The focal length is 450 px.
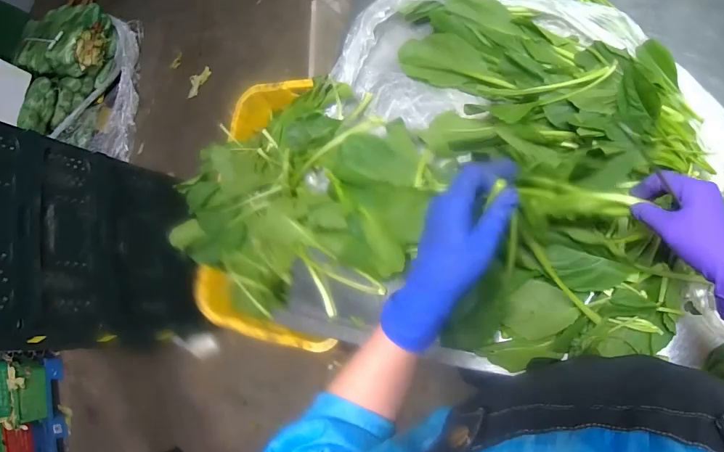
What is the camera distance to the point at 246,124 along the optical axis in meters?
1.045

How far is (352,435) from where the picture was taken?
0.334m

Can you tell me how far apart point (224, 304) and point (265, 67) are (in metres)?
1.336

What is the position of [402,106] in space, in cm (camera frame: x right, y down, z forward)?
(5.5, -17.3, 63.1)

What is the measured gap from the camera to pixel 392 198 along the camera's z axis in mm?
540

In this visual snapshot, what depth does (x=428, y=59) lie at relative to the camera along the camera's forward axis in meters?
0.605

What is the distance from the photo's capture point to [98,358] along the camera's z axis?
6.596 feet

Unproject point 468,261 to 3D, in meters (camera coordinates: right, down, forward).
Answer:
(0.081, 0.028, 0.336)

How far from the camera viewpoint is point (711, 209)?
0.933 ft

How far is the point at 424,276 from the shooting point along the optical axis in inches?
13.63

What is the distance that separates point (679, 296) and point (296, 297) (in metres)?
0.535

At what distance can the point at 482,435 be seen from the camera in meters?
0.239

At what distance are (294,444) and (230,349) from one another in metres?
1.459

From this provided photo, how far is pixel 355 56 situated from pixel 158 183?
116.9 centimetres

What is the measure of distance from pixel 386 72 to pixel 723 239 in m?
0.532

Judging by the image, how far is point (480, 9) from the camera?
1.854 ft

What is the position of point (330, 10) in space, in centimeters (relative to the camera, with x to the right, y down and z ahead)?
(-13.4, -73.2, 140.8)
